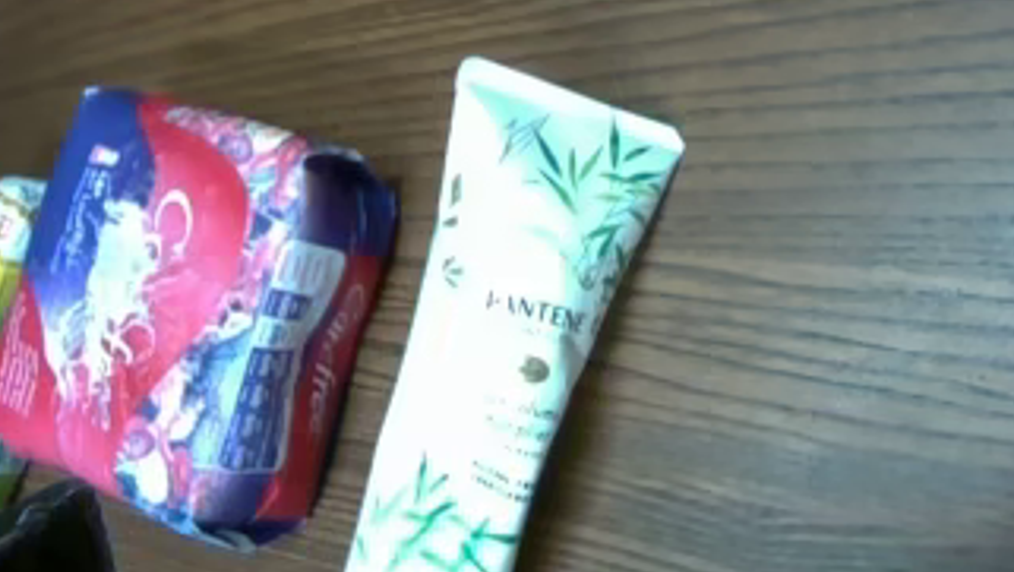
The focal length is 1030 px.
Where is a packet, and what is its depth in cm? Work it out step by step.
Pixel: (213, 232)
Opposite edges: (132, 501), (247, 120)
Apparent size = sqrt((247 - 132)^2 + (501 - 120)^2) = 398 px
Real size ≈ 12.2 cm
Distance from the camera = focal length * real size / apparent size = 1030 * 12.2 / 398 = 31.6 cm
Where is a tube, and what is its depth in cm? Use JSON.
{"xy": [557, 172], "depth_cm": 30.4}
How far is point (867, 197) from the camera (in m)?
0.309
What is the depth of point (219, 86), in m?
0.418
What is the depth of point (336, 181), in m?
0.331
